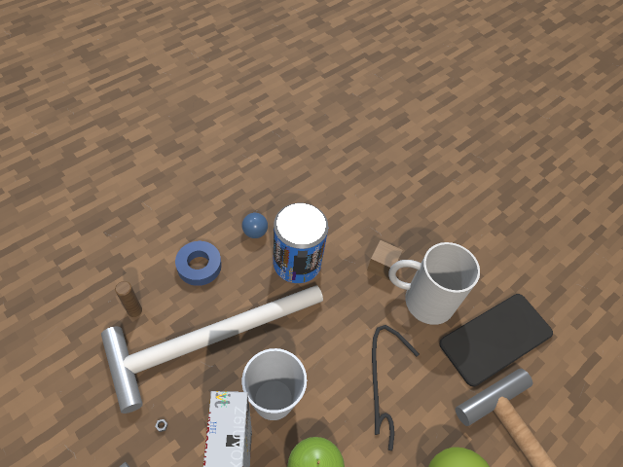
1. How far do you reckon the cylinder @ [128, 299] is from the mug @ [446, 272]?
around 0.446 metres
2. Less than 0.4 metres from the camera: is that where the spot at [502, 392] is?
no
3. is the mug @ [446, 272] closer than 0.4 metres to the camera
no
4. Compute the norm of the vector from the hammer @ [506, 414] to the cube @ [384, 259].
around 0.262 metres
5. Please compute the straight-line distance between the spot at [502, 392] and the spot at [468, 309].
around 0.133 metres
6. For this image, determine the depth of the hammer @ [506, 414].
around 0.670 metres
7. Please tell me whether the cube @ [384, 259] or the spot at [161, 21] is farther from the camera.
the spot at [161, 21]
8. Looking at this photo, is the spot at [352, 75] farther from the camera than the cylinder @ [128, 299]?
yes
